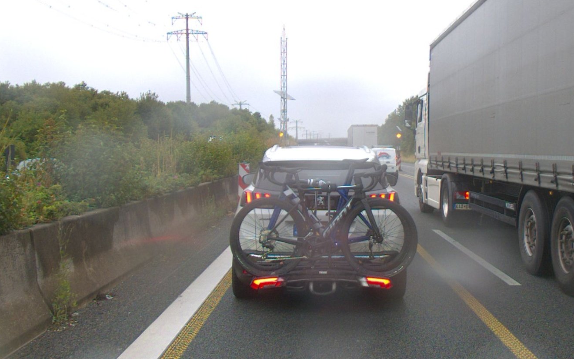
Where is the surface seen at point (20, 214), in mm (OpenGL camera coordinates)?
(-2163, -270, -5908)

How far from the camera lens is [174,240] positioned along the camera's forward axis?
10.4 meters

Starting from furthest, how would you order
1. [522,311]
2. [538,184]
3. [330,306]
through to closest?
1. [538,184]
2. [522,311]
3. [330,306]

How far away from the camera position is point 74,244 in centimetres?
731

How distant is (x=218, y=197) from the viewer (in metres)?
16.8

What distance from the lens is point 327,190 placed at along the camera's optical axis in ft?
20.1

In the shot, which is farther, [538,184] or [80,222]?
[538,184]

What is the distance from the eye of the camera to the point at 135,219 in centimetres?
960

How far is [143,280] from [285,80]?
57506 millimetres

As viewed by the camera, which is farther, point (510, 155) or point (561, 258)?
point (510, 155)

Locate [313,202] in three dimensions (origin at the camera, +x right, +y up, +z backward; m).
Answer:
(0.25, -0.21, -6.67)

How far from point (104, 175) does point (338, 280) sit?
13.5 feet

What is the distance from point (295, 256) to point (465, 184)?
8409 mm

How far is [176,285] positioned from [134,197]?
2.27 metres

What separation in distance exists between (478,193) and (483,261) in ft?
13.4

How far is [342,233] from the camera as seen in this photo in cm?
655

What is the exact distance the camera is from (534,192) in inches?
344

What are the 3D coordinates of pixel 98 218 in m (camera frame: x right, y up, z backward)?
(-2.12, -0.41, -8.13)

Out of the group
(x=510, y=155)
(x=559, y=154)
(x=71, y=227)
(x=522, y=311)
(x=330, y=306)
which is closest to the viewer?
(x=330, y=306)

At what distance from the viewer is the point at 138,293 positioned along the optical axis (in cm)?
779

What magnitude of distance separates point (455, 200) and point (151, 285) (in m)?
7.58

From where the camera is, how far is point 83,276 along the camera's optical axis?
7.40m

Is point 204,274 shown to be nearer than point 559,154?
No
